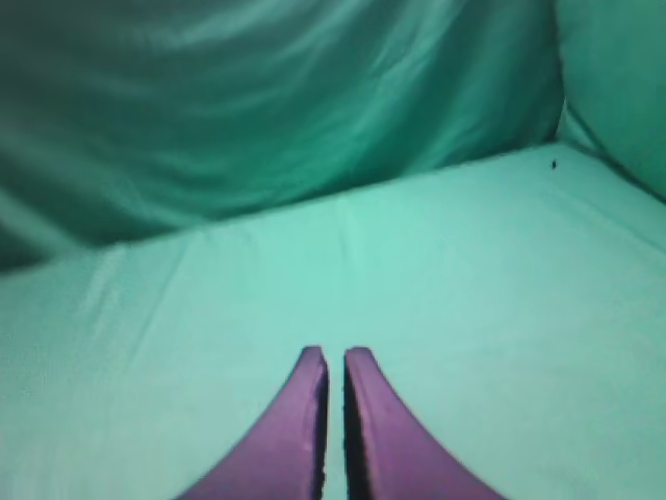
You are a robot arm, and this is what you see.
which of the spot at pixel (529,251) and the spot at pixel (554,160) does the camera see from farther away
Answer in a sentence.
Of the spot at pixel (529,251) and the spot at pixel (554,160), the more remote from the camera is the spot at pixel (554,160).
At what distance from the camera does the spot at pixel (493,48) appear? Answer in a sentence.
The z-distance from the camera to the spot at pixel (493,48) is 58.4 centimeters.
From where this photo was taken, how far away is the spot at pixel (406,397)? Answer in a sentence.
From the viewpoint of this photo, the spot at pixel (406,397) is 38.8 centimeters away.
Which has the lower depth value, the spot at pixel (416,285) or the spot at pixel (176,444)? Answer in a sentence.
When the spot at pixel (416,285) and the spot at pixel (176,444) are compared by distance to the camera, the closer is the spot at pixel (176,444).
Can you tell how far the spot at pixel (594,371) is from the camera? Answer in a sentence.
The picture puts the spot at pixel (594,371) at a depth of 36.2 centimeters.
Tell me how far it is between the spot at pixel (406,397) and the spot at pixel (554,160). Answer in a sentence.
The real-world distance between the spot at pixel (406,397) and the spot at pixel (554,160) is approximately 37.5 centimeters.
